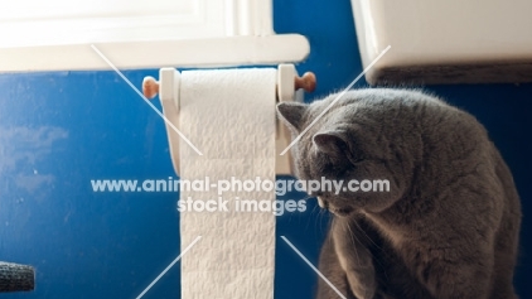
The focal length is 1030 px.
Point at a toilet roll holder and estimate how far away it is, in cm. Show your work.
Position in the image: (283, 95)
Opposite edges: (145, 96), (301, 101)
Span in the image = √((301 - 145)² + (101 - 96)²) = 156 px
True span ≈ 18.4 cm
Distance from the camera = focal length · true span / span in the image = 1030 · 18.4 / 156 = 121.5 cm
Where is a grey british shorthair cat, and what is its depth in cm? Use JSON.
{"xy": [405, 237], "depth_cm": 118.2}
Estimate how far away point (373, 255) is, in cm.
123.0
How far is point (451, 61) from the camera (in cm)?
124.1
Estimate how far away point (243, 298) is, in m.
1.15
